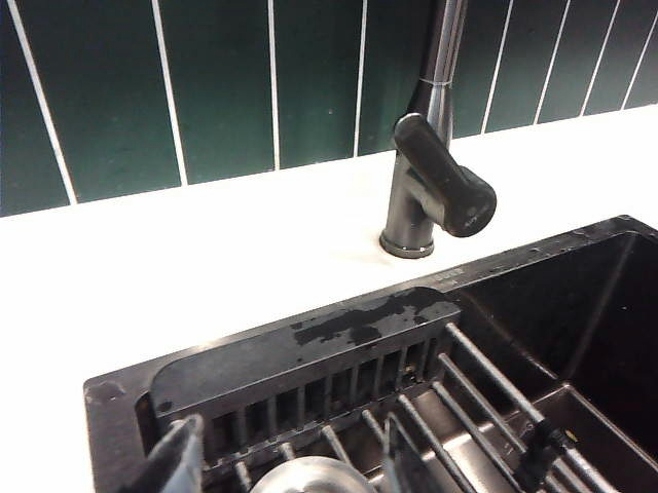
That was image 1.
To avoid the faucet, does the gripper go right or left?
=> left
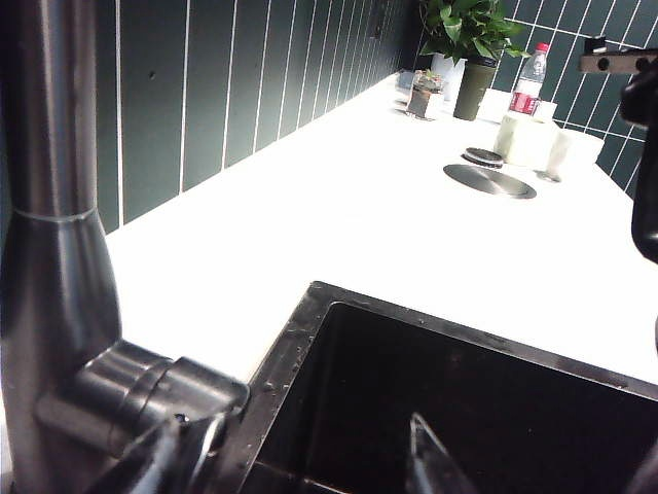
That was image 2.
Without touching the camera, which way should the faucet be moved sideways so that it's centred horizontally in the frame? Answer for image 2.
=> right
